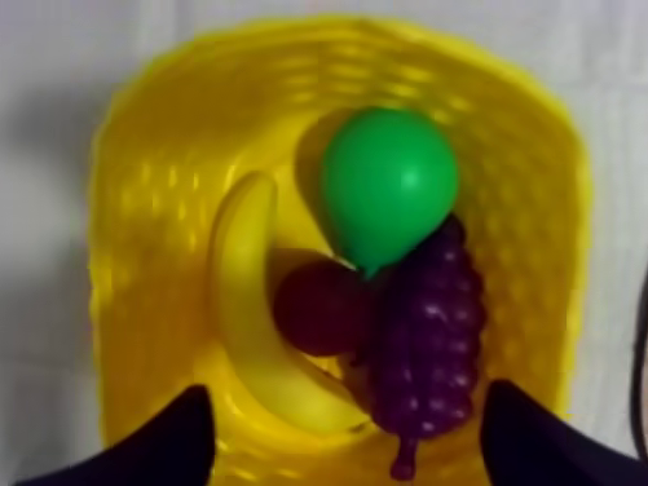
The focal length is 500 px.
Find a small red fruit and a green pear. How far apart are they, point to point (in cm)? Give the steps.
Small red fruit: pixel (320, 306), depth ~ 24.2 cm
Green pear: pixel (386, 188), depth ~ 21.8 cm
Gap in the image plane ~ 6.2 cm
Depth gap = 24.2 - 21.8 = 2.4 cm
Total distance = sqrt(gap in the image plane**2 + depth gap**2) = sqrt(6.2**2 + 2.4**2) = 6.6 cm
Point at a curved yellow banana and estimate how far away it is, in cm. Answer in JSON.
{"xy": [237, 310], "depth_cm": 25.1}
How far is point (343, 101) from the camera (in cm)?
24.1
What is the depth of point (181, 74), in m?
0.168
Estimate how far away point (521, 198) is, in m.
0.209
